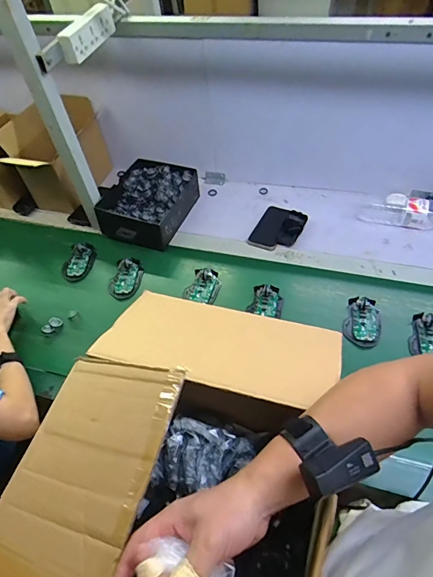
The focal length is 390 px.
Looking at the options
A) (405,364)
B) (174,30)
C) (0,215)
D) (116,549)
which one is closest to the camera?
(116,549)

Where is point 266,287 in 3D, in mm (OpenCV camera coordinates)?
(112, -1, 875)

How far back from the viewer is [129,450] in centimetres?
41.8

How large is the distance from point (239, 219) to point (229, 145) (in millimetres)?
222

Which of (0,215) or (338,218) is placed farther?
(0,215)

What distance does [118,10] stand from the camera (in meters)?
0.903

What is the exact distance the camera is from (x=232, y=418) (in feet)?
1.857

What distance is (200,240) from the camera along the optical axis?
3.305 ft

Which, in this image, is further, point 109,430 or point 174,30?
point 174,30

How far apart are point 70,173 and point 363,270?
714 mm

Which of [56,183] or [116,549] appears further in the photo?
[56,183]

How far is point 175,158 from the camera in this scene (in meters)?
1.180

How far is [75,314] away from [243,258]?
411 mm

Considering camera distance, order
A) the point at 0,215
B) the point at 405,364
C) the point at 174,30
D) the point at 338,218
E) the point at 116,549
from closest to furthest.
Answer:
the point at 116,549
the point at 405,364
the point at 174,30
the point at 338,218
the point at 0,215

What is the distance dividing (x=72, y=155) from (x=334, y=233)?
645 millimetres

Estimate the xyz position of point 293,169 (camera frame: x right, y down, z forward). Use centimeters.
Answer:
(21.0, -32.1, 107.4)

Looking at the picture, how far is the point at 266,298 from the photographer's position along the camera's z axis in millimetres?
863

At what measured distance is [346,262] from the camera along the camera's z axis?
36.00 inches

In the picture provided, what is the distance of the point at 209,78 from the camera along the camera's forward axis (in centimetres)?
95.5

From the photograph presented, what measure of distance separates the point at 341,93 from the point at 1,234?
92.1 cm

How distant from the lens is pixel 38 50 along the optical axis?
0.749 m

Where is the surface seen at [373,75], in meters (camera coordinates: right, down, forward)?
(0.330, -0.447, 0.843)

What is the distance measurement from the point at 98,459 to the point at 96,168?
39.50 inches
